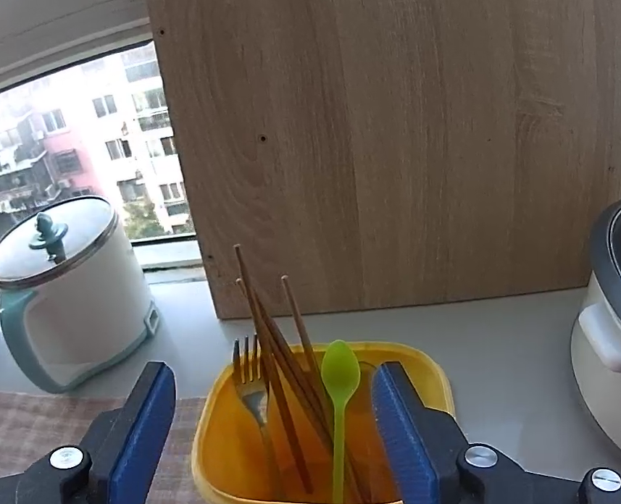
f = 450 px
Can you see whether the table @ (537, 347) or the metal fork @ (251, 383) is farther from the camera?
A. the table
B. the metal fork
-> A. the table
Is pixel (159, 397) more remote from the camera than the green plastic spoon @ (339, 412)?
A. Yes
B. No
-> B. No
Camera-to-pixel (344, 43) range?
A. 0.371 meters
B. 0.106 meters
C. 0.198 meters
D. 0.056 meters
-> A. 0.371 meters
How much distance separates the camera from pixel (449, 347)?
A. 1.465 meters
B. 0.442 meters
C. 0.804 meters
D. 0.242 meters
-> B. 0.442 meters
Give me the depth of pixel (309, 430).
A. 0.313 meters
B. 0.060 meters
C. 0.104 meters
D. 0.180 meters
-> A. 0.313 meters
